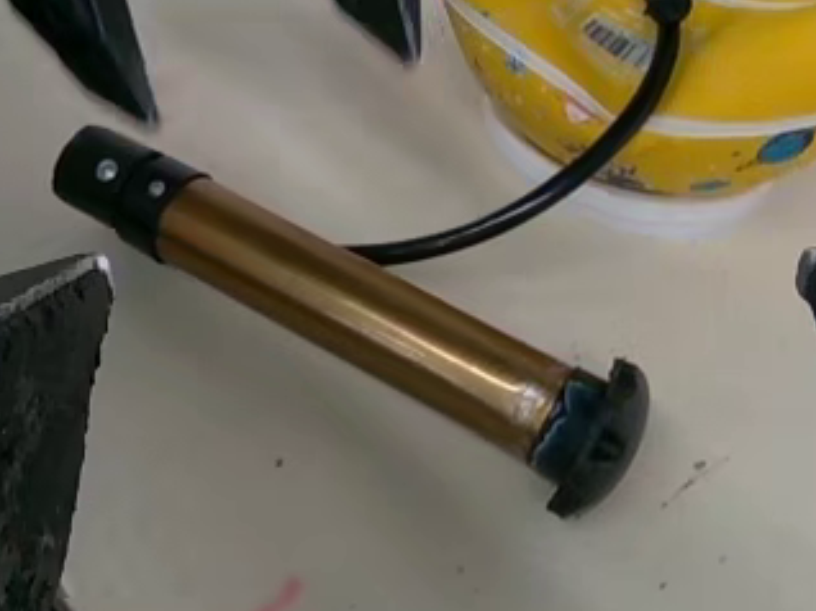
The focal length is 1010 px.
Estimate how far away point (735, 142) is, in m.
0.316
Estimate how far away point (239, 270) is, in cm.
30.1
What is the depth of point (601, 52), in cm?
34.7
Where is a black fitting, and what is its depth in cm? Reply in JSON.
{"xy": [114, 178], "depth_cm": 31.2}
